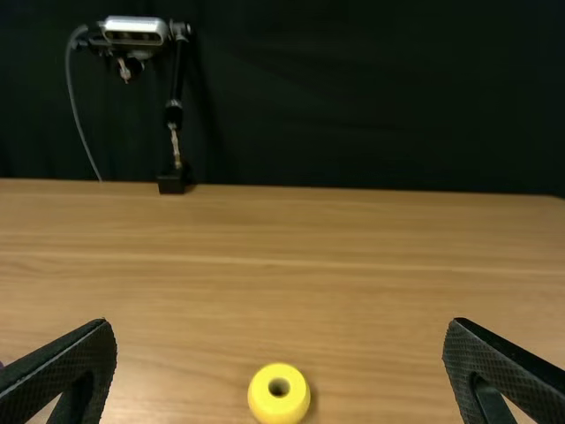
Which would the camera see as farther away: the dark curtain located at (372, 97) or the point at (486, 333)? dark curtain located at (372, 97)
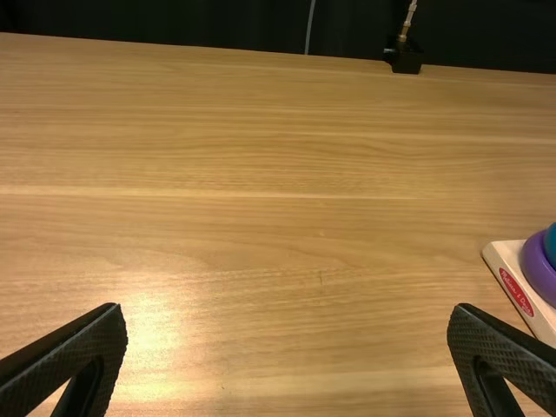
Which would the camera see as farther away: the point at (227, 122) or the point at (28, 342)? point at (227, 122)
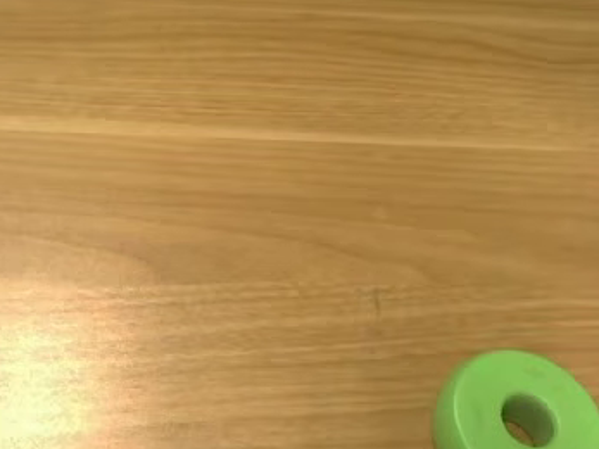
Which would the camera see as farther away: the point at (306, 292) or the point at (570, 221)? point at (570, 221)
